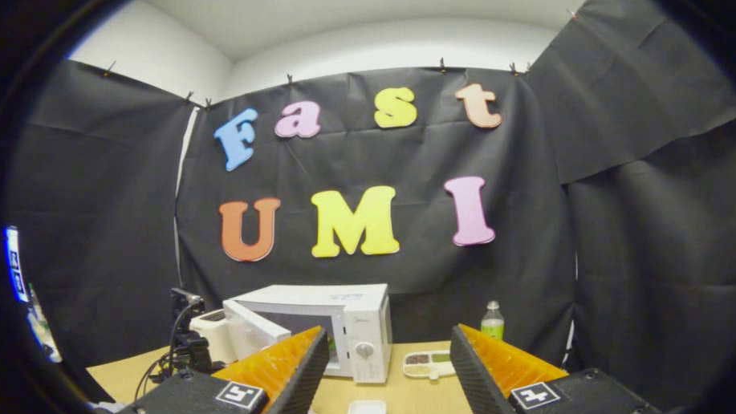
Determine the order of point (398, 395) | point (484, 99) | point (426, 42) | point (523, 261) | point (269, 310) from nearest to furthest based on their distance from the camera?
point (398, 395) → point (269, 310) → point (523, 261) → point (484, 99) → point (426, 42)

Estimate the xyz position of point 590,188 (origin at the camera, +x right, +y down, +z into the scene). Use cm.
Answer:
(75.7, -9.5, 63.0)

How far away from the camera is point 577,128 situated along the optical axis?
66.5 centimetres

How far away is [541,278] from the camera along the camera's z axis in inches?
30.09

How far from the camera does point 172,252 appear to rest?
1.01 metres

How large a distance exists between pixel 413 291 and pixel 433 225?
11.34 inches

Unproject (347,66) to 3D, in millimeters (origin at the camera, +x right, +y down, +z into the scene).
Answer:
(-140, -1024, 1400)

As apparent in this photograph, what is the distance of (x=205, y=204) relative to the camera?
109.7 cm

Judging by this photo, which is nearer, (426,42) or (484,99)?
(484,99)

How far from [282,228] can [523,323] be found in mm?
1075

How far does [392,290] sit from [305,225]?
45.6 cm

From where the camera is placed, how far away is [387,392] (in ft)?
1.42

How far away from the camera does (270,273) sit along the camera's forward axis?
39.16 inches

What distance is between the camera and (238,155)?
113.3cm

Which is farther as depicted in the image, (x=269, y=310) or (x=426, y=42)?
(x=426, y=42)

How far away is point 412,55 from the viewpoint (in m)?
1.37

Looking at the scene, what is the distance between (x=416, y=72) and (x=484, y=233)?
0.92 meters

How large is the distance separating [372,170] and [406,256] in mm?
408

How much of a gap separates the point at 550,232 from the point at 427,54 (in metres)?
1.40

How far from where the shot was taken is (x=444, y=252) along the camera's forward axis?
877mm

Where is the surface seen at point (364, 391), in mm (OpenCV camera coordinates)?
(-15, 476, 440)

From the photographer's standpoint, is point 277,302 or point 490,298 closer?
point 277,302

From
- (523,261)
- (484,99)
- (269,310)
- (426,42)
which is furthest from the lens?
(426,42)
